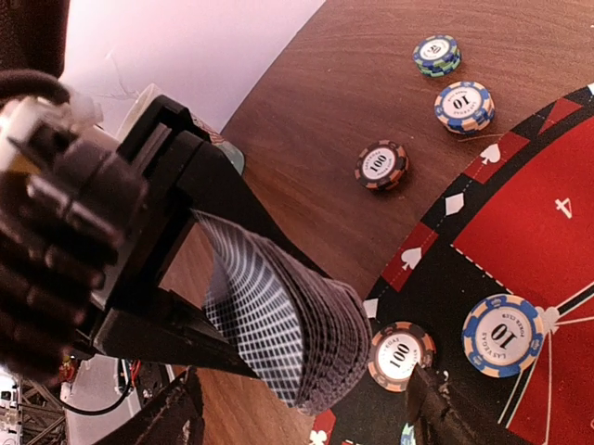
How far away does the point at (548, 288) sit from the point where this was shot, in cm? 12.3 centimetres
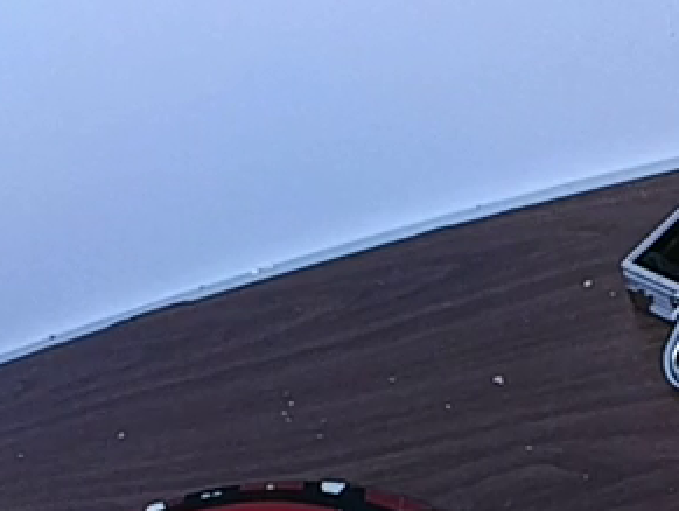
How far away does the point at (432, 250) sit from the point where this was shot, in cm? 56.0 centimetres
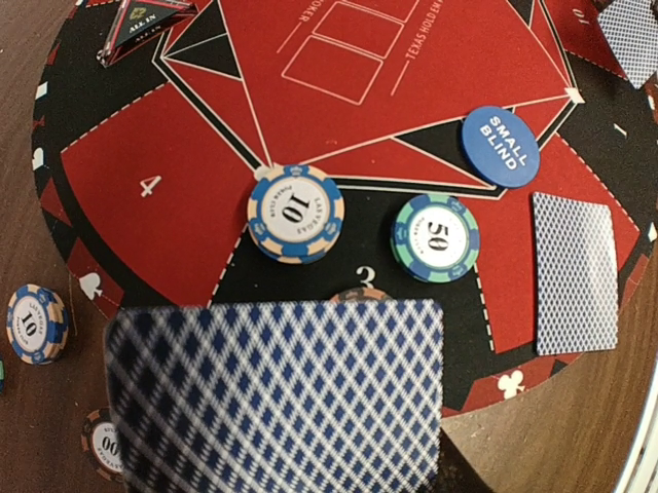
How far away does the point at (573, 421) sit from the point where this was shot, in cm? 14.8 centimetres
